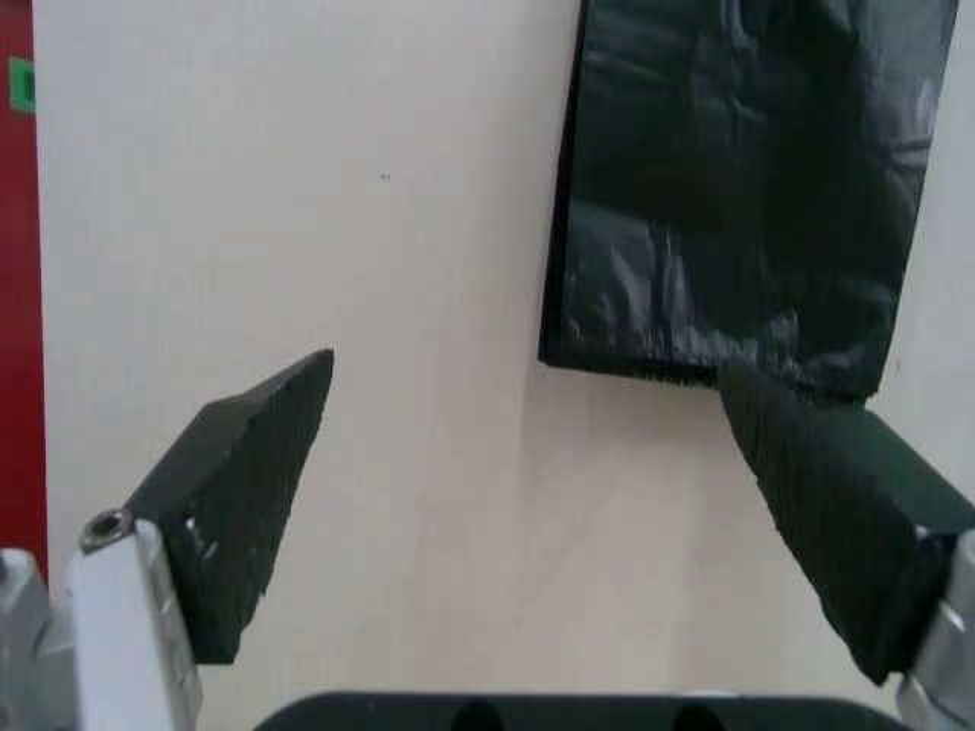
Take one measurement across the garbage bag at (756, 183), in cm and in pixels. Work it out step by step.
Physical size: about 29.6 cm
Edges: (561, 160), (918, 203)
Apparent size = sqrt((918 - 561)^2 + (203 - 160)^2) = 360 px
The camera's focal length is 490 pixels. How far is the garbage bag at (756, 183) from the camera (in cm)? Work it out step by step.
Distance from the camera = focal length * physical size / apparent size = 490 * 29.6 / 360 = 40.3 cm
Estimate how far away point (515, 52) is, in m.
0.41
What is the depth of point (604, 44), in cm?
36.0
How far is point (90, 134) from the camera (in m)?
0.40
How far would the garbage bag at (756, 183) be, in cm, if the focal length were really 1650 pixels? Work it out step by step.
Distance from the camera = focal length * physical size / apparent size = 1650 * 29.6 / 360 = 135.7 cm
